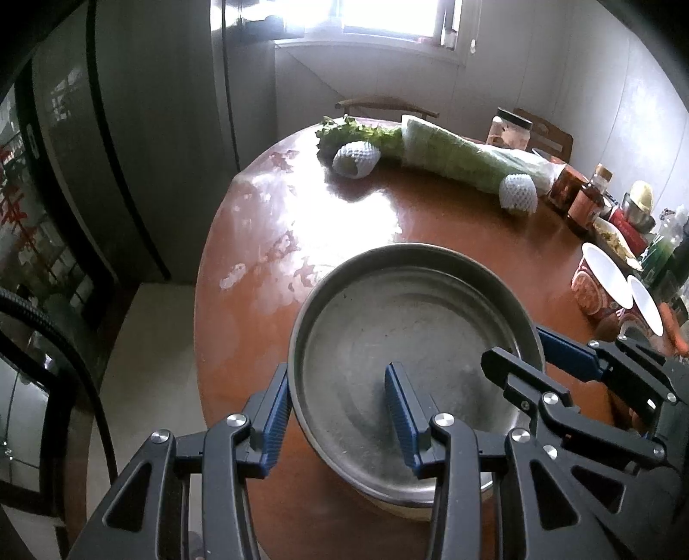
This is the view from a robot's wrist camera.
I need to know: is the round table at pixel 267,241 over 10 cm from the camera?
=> Yes
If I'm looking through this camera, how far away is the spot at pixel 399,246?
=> 14.9 cm, roughly.
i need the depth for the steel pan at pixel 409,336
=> It's about 14.3 cm away.
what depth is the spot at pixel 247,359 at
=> That's 18.3 cm.
